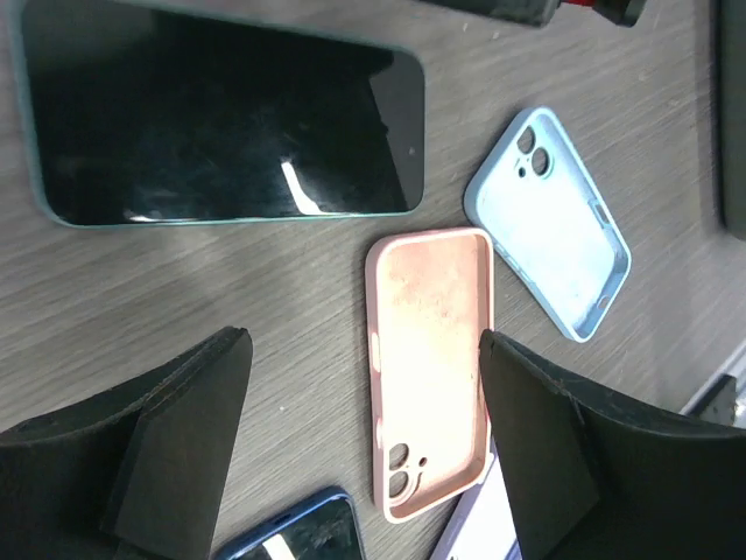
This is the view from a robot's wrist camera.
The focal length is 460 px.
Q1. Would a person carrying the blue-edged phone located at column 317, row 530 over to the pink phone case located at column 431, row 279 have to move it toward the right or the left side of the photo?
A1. right

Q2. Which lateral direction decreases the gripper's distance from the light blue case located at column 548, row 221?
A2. right

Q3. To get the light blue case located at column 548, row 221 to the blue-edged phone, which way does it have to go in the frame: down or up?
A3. down

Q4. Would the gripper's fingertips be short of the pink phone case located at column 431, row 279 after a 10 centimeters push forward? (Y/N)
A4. N

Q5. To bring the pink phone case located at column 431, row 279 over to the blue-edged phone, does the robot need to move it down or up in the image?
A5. down

